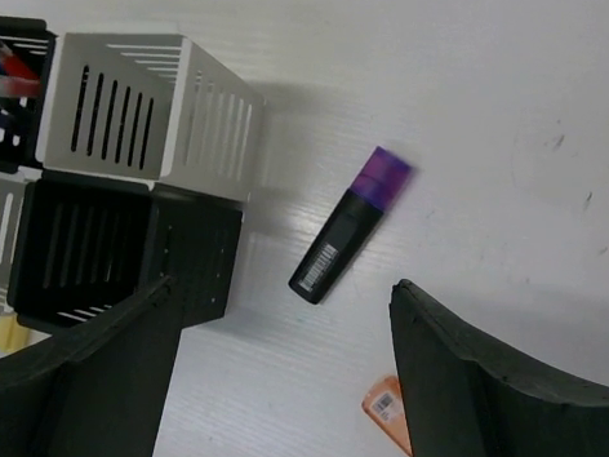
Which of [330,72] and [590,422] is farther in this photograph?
[330,72]

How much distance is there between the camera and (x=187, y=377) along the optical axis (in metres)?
0.355

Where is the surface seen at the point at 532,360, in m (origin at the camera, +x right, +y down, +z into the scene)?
(0.040, 0.023, 0.088)

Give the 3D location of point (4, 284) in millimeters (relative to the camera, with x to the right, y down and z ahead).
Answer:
(-205, 38, 343)

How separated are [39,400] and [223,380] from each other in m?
0.286

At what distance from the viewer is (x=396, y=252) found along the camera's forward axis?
12.40 inches

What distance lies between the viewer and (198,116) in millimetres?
270

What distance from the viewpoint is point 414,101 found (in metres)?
0.316

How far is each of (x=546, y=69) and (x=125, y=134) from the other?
0.862 feet

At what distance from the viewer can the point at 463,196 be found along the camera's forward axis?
0.999 feet

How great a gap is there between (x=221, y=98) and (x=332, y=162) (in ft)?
0.273

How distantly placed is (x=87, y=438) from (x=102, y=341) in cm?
1.7

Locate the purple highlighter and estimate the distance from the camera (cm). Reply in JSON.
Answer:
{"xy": [347, 226], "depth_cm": 30.9}

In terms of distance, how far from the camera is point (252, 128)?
336 mm

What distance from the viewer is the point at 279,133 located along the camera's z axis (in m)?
0.343

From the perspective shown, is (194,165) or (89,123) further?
(89,123)

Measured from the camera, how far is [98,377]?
0.092 meters

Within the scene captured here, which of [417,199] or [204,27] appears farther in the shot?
[204,27]
